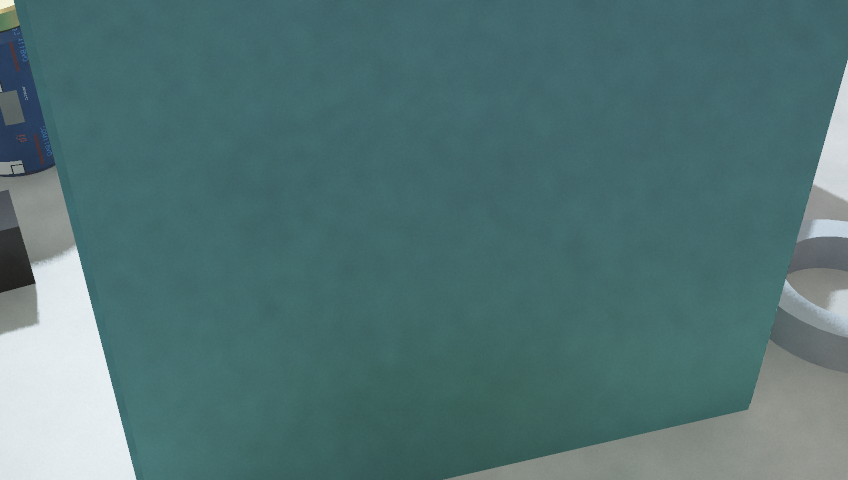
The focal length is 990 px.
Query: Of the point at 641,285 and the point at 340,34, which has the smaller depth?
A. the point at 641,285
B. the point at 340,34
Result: B.
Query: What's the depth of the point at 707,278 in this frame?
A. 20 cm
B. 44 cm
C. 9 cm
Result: B.
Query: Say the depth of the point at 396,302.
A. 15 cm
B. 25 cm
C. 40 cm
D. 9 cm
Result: C.
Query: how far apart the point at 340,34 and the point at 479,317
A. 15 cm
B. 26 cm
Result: A.
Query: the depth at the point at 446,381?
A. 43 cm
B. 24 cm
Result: A.
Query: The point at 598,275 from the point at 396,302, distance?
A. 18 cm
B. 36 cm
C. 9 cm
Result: C.
